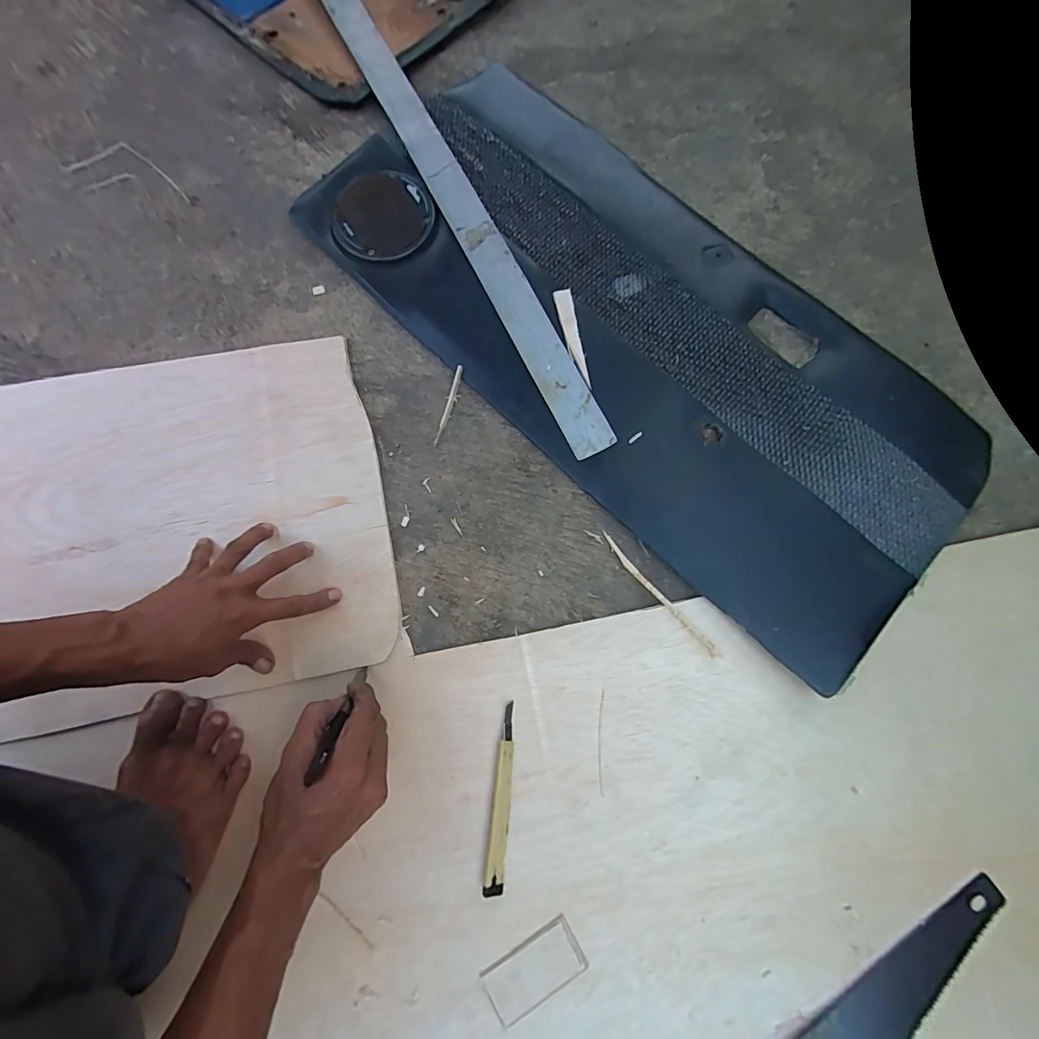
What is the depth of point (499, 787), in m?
0.426
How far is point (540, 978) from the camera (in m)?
0.400
